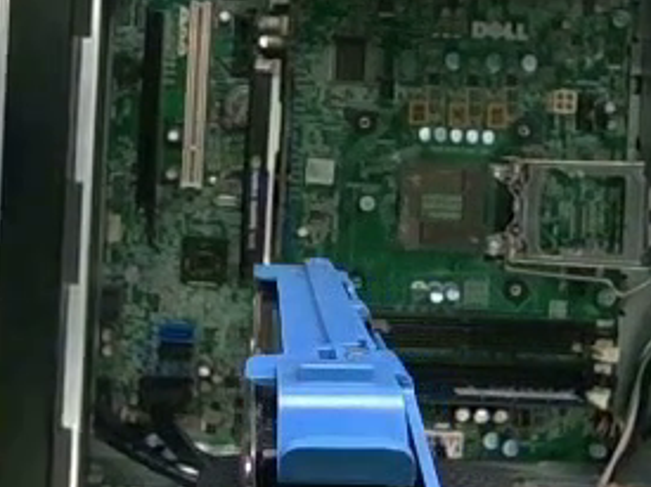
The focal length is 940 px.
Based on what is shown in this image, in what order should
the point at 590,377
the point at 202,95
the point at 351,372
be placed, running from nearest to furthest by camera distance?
the point at 351,372, the point at 202,95, the point at 590,377

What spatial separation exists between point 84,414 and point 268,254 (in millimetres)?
102

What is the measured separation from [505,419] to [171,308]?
0.16 meters

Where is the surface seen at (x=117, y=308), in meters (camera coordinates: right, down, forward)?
(-0.096, 0.029, 0.431)

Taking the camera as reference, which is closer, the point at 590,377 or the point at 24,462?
the point at 24,462

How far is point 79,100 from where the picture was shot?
281 millimetres

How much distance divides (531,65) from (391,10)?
69mm

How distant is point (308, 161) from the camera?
438 mm

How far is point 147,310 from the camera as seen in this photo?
1.444ft

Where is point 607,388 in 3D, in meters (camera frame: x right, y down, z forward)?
(0.128, 0.065, 0.446)

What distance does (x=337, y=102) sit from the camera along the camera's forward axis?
0.44m

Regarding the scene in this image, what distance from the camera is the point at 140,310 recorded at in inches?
17.32

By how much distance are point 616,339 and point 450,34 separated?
0.16 meters

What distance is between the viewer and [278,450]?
128 mm

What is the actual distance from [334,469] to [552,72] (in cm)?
34.8

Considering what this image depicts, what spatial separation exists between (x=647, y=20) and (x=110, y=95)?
10.01 inches

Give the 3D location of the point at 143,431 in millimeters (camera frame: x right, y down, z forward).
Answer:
(-79, 81, 414)

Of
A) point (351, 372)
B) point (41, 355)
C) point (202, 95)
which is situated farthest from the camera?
point (202, 95)

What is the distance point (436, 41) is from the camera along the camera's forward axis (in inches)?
17.15

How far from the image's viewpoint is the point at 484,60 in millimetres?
438

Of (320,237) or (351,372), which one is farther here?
(320,237)

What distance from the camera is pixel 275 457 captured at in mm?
133
